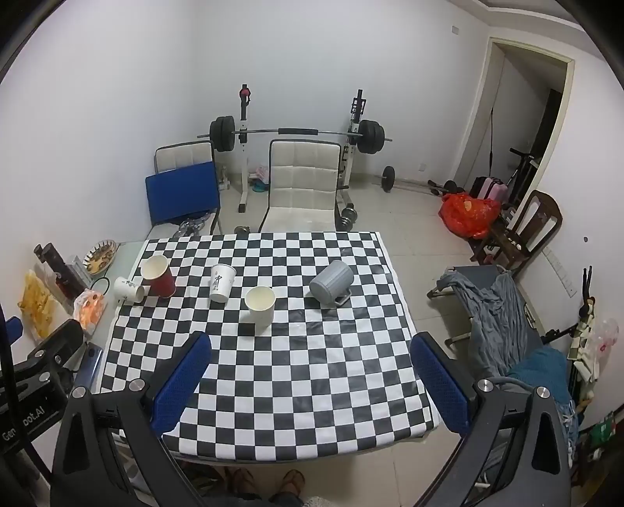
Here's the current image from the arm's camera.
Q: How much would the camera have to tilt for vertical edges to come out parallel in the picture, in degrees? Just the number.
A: 46
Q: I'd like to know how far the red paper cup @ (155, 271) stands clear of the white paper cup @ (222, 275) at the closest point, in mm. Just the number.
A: 113
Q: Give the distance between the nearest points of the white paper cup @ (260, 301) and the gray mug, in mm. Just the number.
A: 109
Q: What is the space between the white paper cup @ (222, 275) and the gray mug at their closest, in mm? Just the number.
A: 211
